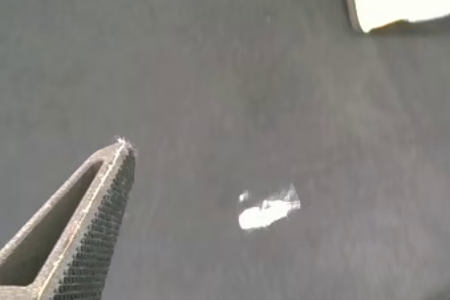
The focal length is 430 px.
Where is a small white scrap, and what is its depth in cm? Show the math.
Pixel: (275, 209)
Opposite edges: (240, 227), (296, 196)
Size in the image = sqrt((296 - 240)^2 + (227 - 196)^2) = 64 px
Actual size ≈ 6.0 cm
Distance from the camera = focal length * actual size / size in the image = 430 * 6.0 / 64 = 40.3 cm
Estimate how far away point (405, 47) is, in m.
0.43
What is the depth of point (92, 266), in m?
0.10
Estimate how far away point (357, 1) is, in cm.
40.6
